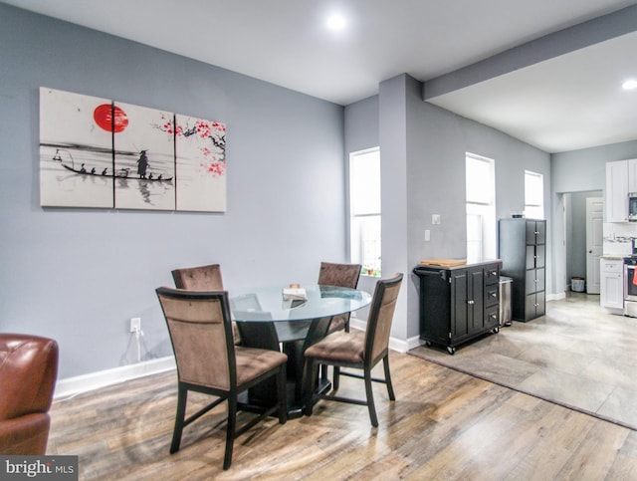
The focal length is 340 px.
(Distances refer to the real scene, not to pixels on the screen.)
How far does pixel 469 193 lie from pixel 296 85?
2.74 metres

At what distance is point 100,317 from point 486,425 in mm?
3026

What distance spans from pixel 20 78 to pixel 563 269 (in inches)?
322

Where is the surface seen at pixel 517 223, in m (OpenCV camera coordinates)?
(2.79, -0.24, 4.72)

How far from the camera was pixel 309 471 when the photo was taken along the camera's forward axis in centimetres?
177

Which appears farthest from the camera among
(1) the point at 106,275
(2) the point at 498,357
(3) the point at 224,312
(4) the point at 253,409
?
(2) the point at 498,357

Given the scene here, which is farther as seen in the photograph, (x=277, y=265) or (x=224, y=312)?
(x=277, y=265)

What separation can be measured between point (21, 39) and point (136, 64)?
762 mm

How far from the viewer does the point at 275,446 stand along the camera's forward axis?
6.50 ft

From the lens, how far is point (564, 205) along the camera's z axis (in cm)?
657

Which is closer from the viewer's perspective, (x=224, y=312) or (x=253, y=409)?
(x=224, y=312)

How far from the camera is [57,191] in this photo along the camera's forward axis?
2.60m

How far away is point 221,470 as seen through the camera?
1.78m

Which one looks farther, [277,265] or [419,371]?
[277,265]

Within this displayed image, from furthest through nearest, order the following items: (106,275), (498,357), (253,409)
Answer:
(498,357) > (106,275) > (253,409)

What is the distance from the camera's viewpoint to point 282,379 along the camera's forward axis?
2156mm

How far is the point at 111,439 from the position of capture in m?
2.07

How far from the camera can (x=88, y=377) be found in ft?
8.93

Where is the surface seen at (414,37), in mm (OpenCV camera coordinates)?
(819, -1731, 2865)

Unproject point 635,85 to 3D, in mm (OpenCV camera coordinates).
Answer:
(3258, -1596, 3453)

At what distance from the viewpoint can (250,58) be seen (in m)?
3.24

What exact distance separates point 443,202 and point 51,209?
3831 millimetres

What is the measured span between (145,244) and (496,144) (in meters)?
4.83
